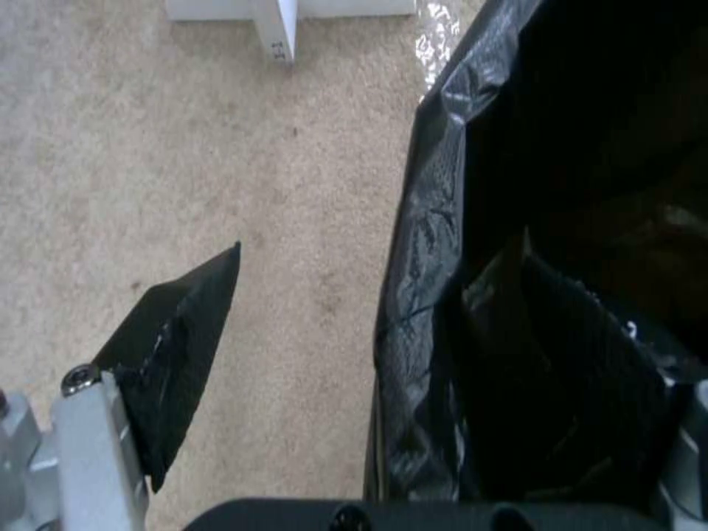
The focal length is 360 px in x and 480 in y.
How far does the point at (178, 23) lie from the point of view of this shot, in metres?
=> 0.428 metres
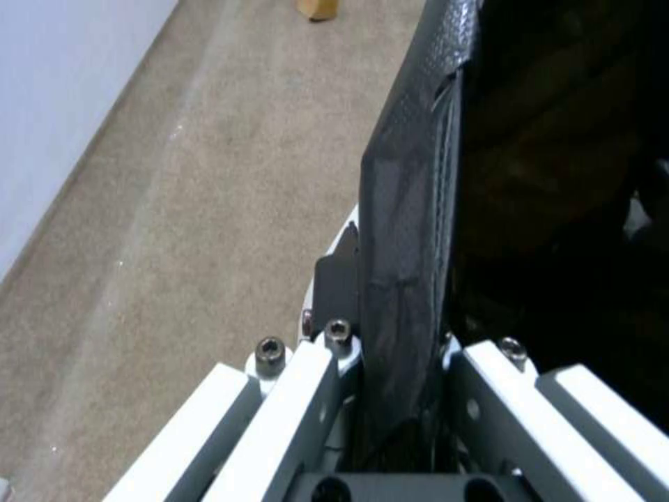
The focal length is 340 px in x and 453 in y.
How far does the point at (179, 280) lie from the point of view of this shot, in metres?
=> 0.548 metres
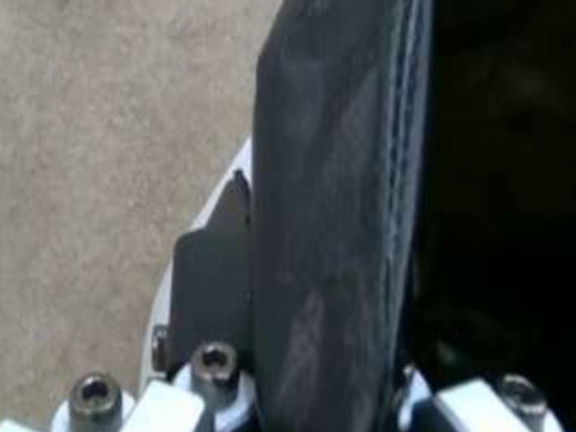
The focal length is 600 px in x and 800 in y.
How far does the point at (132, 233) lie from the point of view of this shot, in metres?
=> 0.450 metres
